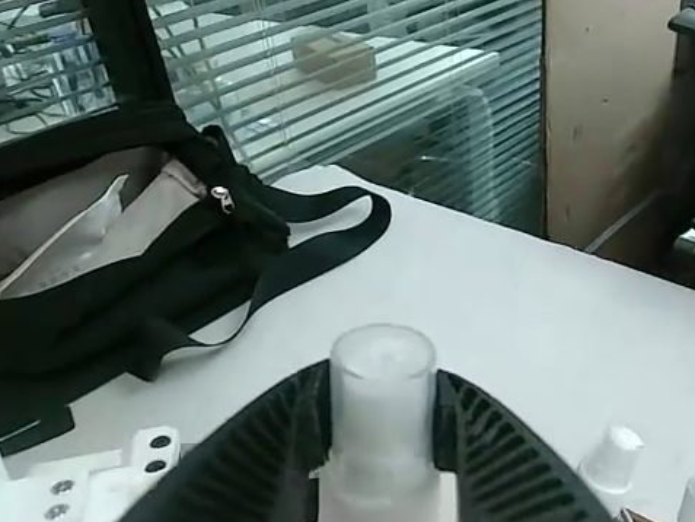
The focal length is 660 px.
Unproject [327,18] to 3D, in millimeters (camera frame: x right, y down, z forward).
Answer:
(-26, -325, 900)

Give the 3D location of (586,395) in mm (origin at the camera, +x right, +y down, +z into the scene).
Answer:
(177, 100, 473)

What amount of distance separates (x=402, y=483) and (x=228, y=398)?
426 millimetres

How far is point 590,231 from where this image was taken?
1.345 m

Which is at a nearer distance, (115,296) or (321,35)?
(115,296)

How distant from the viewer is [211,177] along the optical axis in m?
0.588

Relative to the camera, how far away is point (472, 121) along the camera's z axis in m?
1.135

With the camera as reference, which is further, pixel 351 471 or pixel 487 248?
pixel 487 248

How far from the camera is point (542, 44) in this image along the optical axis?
3.509ft

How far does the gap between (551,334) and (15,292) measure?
16.69 inches

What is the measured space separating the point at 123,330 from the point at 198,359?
2.61 inches

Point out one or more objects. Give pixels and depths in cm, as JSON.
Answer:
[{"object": "black bag", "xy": [70, 266], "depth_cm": 54.2}]

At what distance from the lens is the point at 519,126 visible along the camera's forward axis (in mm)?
1204

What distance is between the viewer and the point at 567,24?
1064 mm

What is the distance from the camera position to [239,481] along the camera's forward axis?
0.099 meters

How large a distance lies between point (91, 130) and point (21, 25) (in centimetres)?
21.8

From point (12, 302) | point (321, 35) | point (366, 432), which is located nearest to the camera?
point (366, 432)

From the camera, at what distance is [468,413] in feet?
0.376
